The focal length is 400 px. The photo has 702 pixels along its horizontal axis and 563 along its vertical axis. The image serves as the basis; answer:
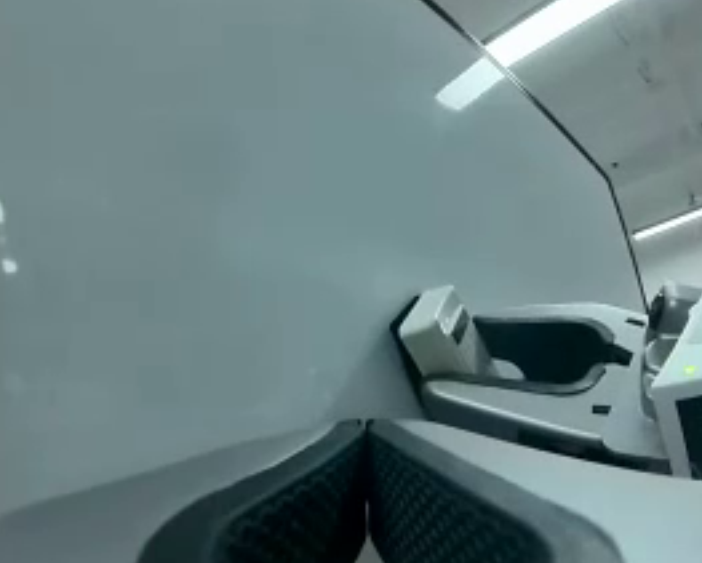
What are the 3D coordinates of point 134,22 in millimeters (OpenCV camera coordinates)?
(-121, -140, 178)

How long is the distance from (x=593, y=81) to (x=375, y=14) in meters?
3.350

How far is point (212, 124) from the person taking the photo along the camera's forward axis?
0.198 metres

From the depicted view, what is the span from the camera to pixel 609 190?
79.9cm

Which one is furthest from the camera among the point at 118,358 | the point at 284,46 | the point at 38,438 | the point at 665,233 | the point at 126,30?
the point at 665,233

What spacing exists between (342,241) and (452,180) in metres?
0.156

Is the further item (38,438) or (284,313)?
(284,313)

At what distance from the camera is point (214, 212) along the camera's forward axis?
0.615 feet

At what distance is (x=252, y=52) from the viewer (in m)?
0.229

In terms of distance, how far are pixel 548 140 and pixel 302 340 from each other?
577mm

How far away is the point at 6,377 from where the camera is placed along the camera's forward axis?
0.117 metres

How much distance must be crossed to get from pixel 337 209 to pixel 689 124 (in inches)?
180.51

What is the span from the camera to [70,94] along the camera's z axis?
150mm

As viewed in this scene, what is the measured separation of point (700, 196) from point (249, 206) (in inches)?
223.33

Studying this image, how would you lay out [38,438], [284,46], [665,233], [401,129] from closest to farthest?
1. [38,438]
2. [284,46]
3. [401,129]
4. [665,233]

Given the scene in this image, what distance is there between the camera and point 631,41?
230.7 centimetres

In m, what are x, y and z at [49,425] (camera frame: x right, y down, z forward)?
(-0.107, 0.054, 0.123)

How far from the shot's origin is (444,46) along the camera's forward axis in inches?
16.86

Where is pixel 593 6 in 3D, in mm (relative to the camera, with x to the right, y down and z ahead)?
(1063, -1164, 1339)

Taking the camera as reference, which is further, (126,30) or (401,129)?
(401,129)

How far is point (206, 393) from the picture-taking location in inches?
6.46

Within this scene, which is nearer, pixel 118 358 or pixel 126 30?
pixel 118 358

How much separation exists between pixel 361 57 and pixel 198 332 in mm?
264
